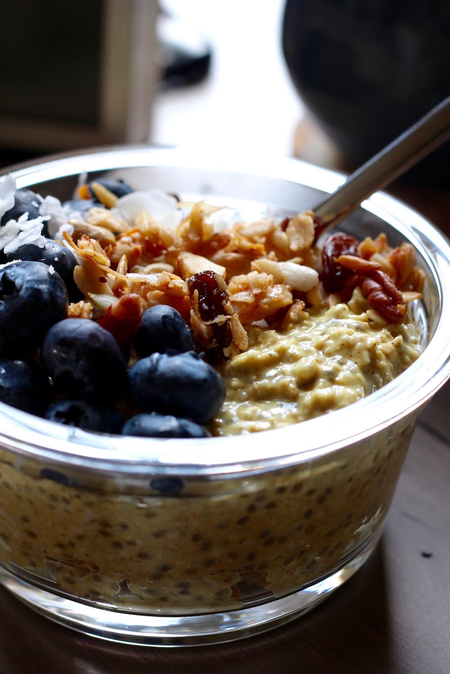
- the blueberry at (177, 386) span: 16 millimeters
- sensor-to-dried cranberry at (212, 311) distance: 195 millimeters
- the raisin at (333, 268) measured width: 7 millimeters
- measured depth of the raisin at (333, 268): 217 millimeters
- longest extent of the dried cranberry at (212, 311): 17 millimeters
